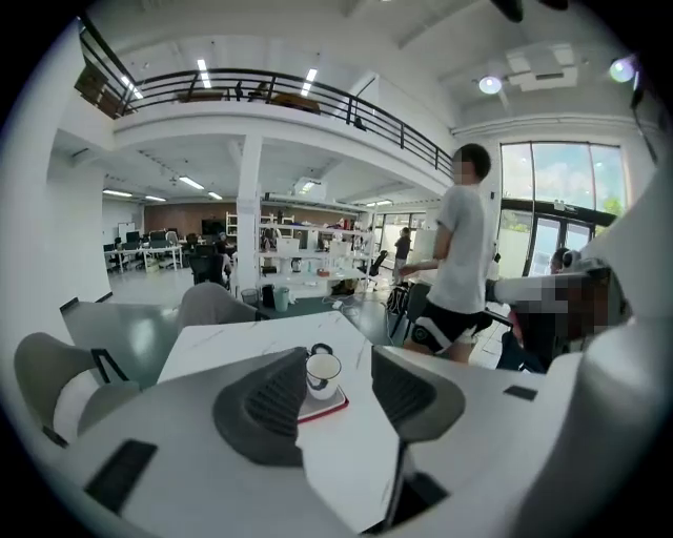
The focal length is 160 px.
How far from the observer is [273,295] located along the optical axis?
6.672 feet

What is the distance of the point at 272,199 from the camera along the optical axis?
2.114m

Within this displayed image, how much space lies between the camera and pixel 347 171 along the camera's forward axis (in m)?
3.264

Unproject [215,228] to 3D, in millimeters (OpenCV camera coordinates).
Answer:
(-5025, -1741, 5526)

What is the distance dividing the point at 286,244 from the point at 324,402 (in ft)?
7.116

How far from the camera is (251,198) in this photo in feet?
5.978

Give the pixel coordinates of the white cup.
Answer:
(322, 373)

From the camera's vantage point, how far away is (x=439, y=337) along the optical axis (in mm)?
706

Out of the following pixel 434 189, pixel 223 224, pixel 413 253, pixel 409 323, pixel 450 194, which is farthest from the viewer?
pixel 223 224

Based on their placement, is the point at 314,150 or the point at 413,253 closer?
the point at 314,150

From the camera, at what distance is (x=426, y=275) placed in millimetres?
1560

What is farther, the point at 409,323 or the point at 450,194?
the point at 409,323

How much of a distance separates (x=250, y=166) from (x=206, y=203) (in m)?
5.536

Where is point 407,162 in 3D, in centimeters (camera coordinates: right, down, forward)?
(133.5, -204.4, 250.7)

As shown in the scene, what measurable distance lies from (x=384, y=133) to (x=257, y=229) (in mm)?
2968

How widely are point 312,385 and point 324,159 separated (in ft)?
11.857

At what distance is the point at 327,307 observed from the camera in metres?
2.364

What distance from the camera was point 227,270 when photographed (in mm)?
2287
